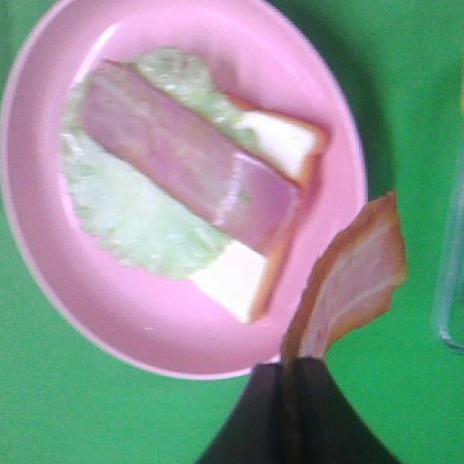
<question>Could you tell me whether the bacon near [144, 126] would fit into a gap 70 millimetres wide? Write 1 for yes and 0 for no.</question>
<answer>1</answer>
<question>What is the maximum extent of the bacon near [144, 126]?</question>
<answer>I'd say 128 millimetres.</answer>
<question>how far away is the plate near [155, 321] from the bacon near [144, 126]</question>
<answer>Somewhere around 112 millimetres.</answer>
